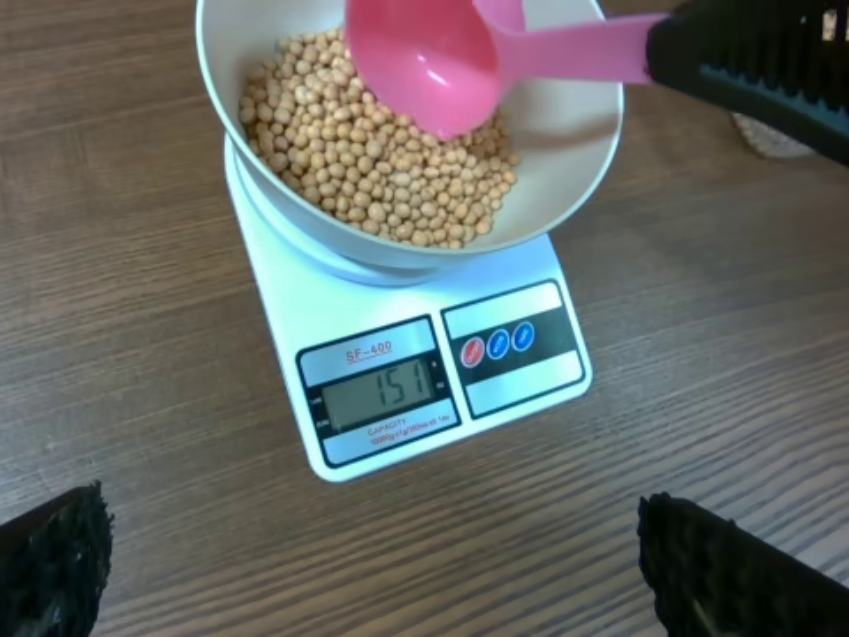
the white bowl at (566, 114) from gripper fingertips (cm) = 22
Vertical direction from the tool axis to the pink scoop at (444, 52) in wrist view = up
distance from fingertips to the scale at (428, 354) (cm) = 18
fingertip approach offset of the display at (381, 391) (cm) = 15
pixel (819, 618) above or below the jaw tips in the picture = below
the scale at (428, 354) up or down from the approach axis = down
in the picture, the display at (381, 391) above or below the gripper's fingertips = above
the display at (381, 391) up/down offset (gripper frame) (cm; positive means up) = -8
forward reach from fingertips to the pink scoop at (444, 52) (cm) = 19
